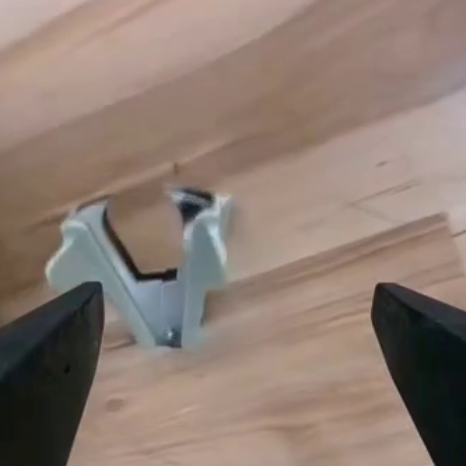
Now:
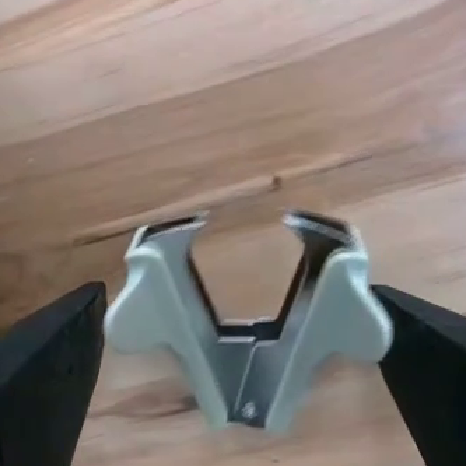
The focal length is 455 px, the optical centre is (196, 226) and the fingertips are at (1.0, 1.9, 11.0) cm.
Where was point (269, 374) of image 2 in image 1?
[176, 307]
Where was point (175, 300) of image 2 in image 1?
[101, 257]
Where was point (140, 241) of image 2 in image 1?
[73, 216]
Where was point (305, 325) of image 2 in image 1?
[189, 268]
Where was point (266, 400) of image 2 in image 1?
[178, 327]
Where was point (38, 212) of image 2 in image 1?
[10, 203]
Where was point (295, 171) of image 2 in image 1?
[190, 155]
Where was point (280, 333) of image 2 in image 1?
[176, 275]
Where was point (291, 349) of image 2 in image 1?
[185, 286]
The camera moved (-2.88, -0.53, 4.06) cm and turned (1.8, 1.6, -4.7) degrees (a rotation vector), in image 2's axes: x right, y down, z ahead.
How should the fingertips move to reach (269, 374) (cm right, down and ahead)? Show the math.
Same point in image 1: (176, 307)
Lens distortion: small
Without the rotation = (176, 307) rotated by (-1.8, -1.6, 4.7) degrees = (156, 320)
Disparity in x = 156 − 269 = -113 px
Pixels from centre = 156 − 196 = -40 px
Depth = (focal length × move right − pixels from centre × move ahead) / disparity = (455 × (-2.88) − (-40) × 4.06) / (-113) = (-1310.4 − (-162.4)) / (-113) = -1148 / (-113) = 10.2 cm
Right of the camera = (x − centre x) × depth / focal length = (269 − 196) × 10.2 / 455 = 1.6 cm
Down from the camera = (y − centre y) × depth / focal length = (374 − 226) × 10.2 / 455 = 3.3 cm
From the fingertips = (right, down, depth) − fingertips = (1.6, 3.3, 10.2) − (1.0, 1.9, 11.0) = (0.6, 1.4, -0.8) cm
Between the fingers? maybe
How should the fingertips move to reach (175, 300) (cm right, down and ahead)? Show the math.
Same point in image 1: (101, 257)
Lens distortion: small
Without the rotation = (101, 257) rotated by (-1.8, -1.6, 4.7) degrees = (85, 263)
Disparity in x = 85 − 175 = -90 px
Pixels from centre = 85 − 196 = -111 px
Depth = (focal length × move right − pixels from centre × move ahead) / disparity = (455 × (-2.88) − (-111) × 4.06) / (-90) = (-1310.4 − (-450.66)) / (-90) = -859.74 / (-90) = 9.6 cm
Right of the camera = (x − centre x) × depth / focal length = (175 − 196) × 9.6 / 455 = -0.4 cm
Down from the camera = (y − centre y) × depth / focal length = (300 − 226) × 9.6 / 455 = 1.6 cm
From the fingertips = (right, down, depth) − fingertips = (-0.4, 1.6, 9.6) − (1.0, 1.9, 11.0) = (-1.4, -0.3, -1.4) cm
Between the fingers? yes
